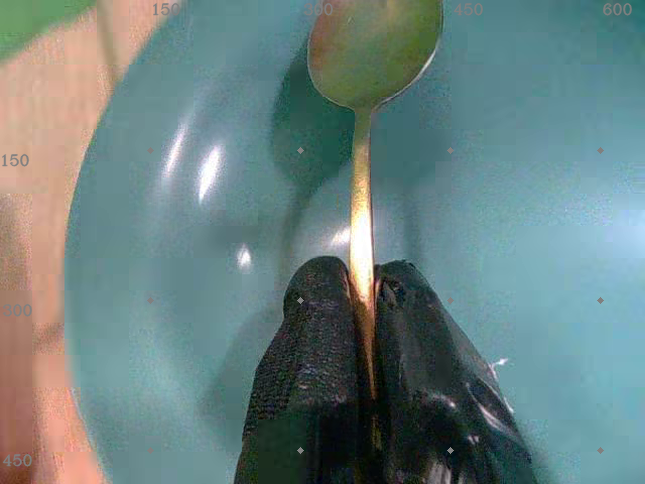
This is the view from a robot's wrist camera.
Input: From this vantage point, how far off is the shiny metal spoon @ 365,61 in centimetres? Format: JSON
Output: {"result_cm": 11.7}
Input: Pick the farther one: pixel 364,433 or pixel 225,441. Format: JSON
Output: {"result": "pixel 225,441"}
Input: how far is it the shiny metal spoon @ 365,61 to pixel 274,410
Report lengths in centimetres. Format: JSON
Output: {"result_cm": 9.8}
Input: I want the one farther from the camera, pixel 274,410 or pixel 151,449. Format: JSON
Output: {"result": "pixel 151,449"}
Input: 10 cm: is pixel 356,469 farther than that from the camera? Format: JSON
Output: {"result": false}
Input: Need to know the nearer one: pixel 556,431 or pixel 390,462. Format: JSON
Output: {"result": "pixel 390,462"}
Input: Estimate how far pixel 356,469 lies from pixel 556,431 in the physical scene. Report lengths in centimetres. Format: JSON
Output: {"result_cm": 7.2}
